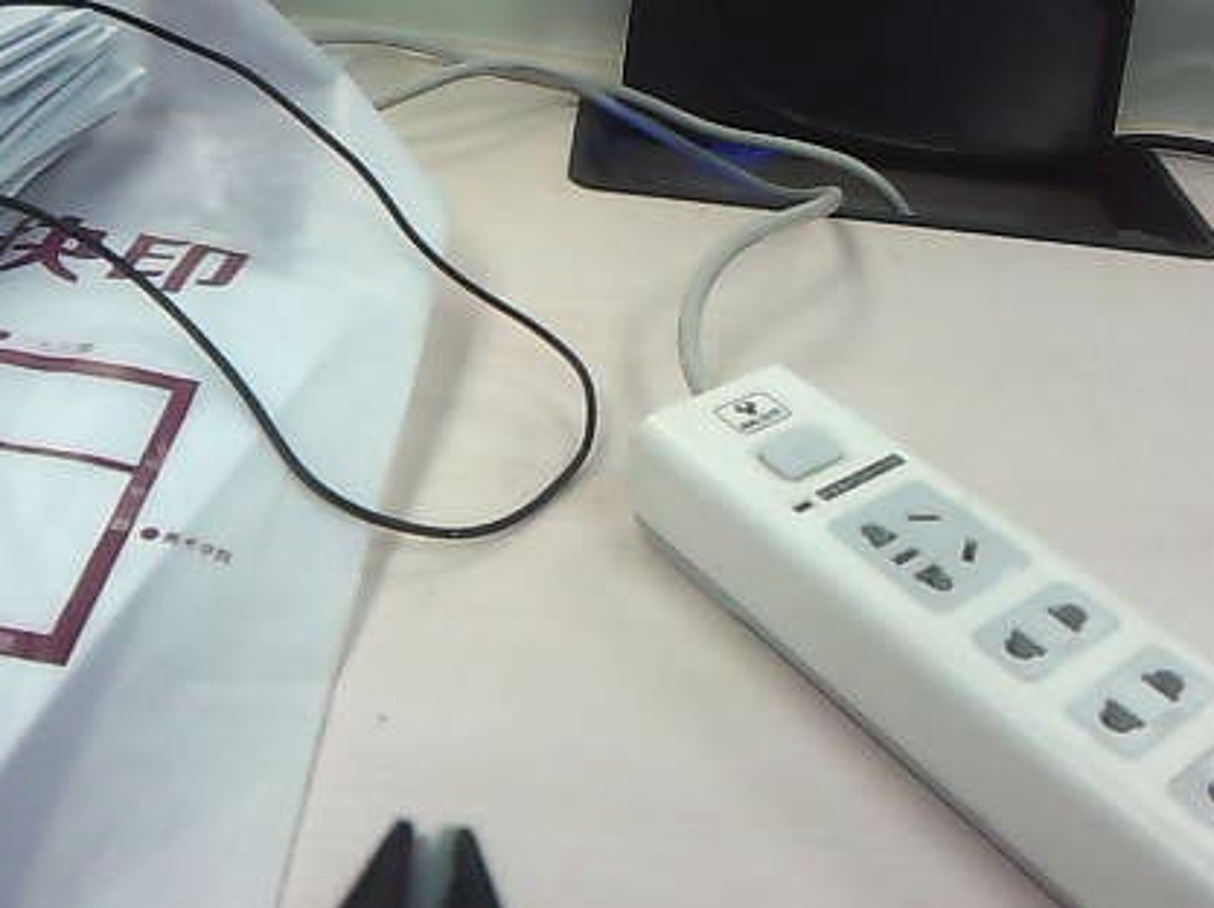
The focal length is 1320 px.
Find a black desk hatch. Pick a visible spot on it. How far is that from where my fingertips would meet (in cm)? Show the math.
Where the fingertips would meet: at (431, 850), depth ≈ 9.5 cm
Black desk hatch: at (901, 56), depth ≈ 59.8 cm
Ahead = object depth - fingertip depth = 59.8 - 9.5 = 50.3 cm
Right of the fingertips ≈ 16.3 cm
Down from the fingertips ≈ -15.7 cm
Straight-line distance = sqrt(ahead^2 + right^2 + down^2) = sqrt(50.3^2 + 16.3^2 + (-15.7)^2) = 55.2 cm
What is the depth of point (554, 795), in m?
0.277
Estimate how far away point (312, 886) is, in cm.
25.4
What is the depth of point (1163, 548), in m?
0.366
